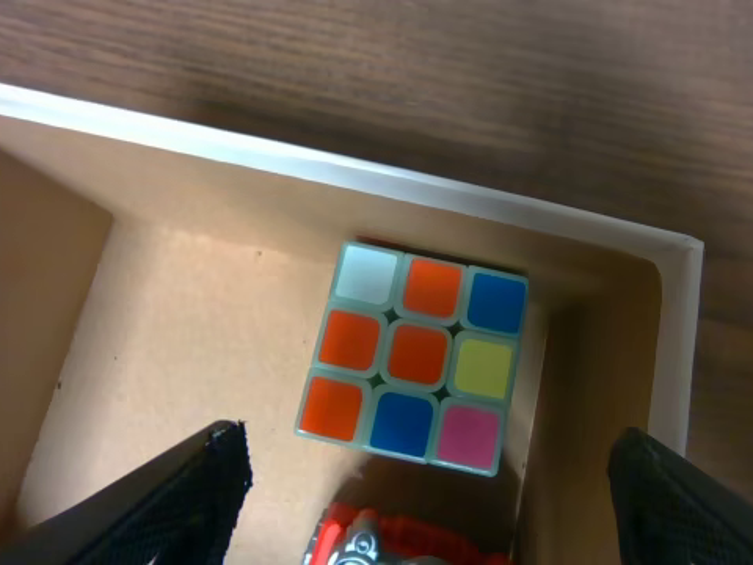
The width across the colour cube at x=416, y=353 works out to 5.5 cm.
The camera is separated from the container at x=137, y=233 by 20.0 cm.
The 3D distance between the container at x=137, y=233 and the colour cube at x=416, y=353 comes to 13.2 cm.
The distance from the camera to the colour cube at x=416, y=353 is 14.1 cm.
